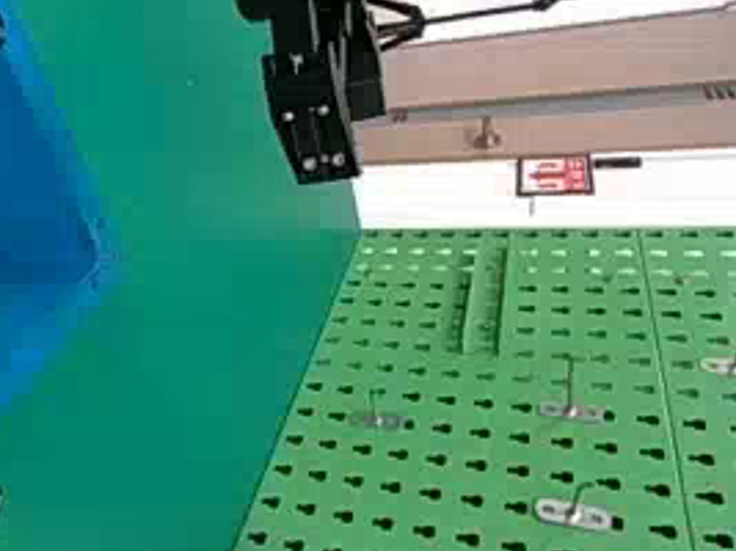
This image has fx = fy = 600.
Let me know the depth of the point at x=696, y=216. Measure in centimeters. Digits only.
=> 125.6
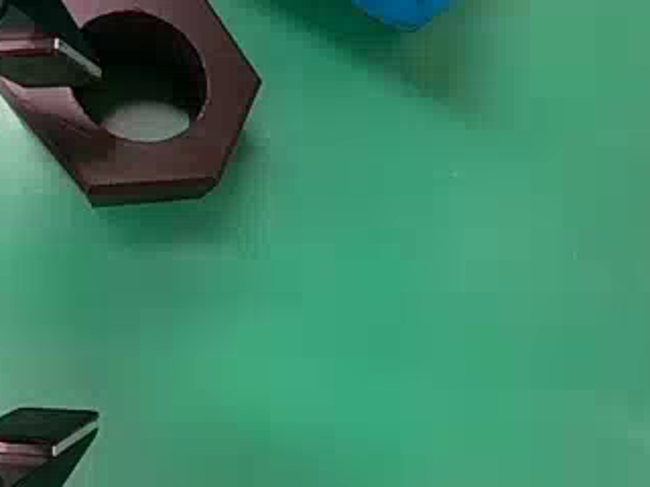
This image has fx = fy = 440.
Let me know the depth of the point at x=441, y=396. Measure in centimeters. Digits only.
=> 28.1
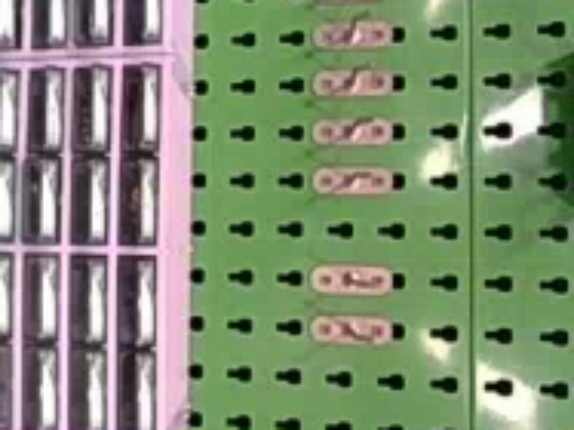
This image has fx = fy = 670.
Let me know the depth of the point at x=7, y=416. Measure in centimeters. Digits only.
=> 53.4
